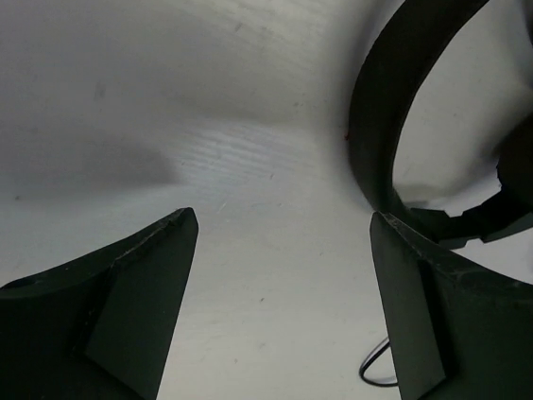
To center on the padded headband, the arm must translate right.
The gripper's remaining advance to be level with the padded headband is 51 millimeters.
